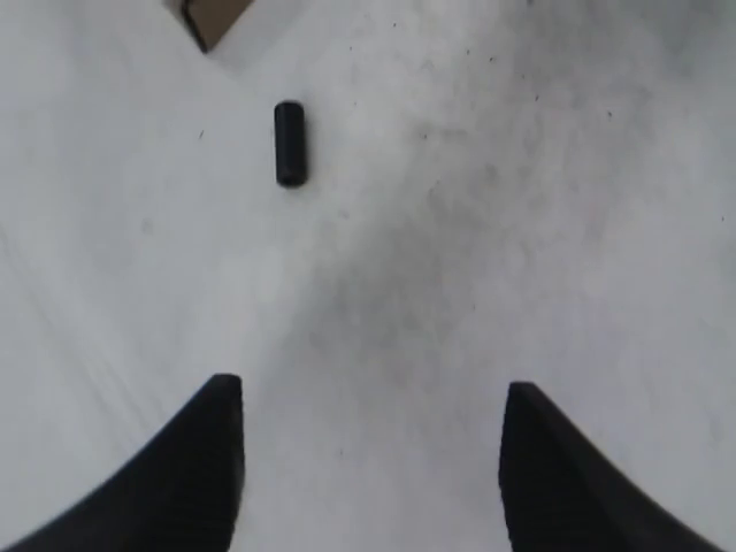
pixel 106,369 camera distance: 297 millimeters
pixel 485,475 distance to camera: 282 millimeters
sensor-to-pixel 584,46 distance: 317 millimeters
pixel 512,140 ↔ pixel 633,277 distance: 95 millimeters
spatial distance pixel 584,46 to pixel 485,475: 235 millimeters
